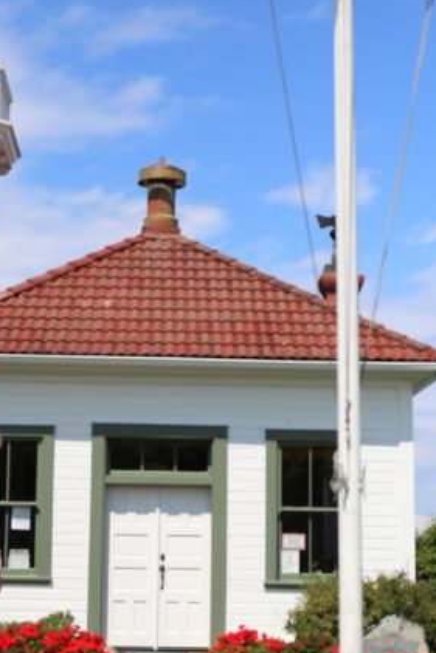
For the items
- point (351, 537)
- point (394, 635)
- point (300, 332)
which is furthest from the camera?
point (300, 332)

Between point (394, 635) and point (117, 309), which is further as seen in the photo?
point (117, 309)

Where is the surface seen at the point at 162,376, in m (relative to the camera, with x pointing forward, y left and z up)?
(19.25, 0.76, -0.67)

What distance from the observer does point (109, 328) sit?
19.4 m

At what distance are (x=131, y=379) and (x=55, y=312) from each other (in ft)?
4.96

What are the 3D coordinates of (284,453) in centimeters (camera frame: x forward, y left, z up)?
(1929, -89, -170)

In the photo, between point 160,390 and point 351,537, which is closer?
point 351,537

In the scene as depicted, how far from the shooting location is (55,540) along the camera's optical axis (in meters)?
18.8

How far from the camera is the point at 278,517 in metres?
19.0

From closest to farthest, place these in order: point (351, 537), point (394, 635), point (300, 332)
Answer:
point (351, 537) → point (394, 635) → point (300, 332)

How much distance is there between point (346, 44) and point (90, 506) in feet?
30.0

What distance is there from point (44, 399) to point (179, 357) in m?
1.93

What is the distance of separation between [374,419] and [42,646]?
5.78 meters

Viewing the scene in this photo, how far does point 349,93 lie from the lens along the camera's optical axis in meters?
11.4

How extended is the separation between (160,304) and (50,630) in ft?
17.5

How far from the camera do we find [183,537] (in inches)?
750

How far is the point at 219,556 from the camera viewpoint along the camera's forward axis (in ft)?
61.9

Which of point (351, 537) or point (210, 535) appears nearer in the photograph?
point (351, 537)

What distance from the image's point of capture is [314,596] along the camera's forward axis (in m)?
17.8

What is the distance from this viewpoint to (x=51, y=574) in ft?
61.3

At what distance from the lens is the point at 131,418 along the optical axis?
1917 cm

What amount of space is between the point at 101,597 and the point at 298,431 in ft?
11.1

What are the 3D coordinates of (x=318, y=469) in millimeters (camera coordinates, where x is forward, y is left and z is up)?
(19351, -1353, -1913)
